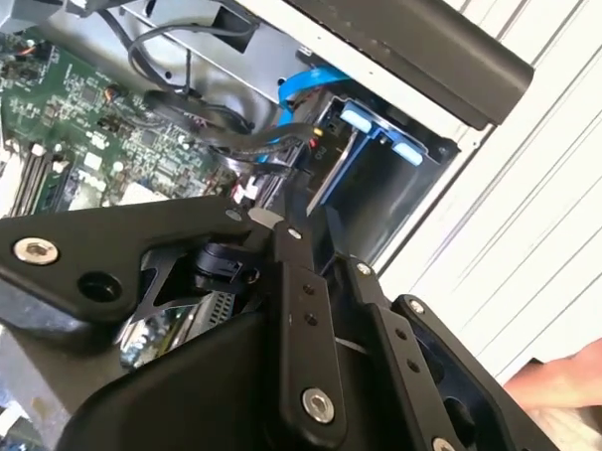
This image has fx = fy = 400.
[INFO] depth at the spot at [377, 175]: 11.7 inches
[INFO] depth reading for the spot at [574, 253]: 15.4 inches
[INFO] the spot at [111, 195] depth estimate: 14.3 inches
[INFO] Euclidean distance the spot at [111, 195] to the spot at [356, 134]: 10.0 inches
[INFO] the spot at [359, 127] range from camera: 8.0 inches
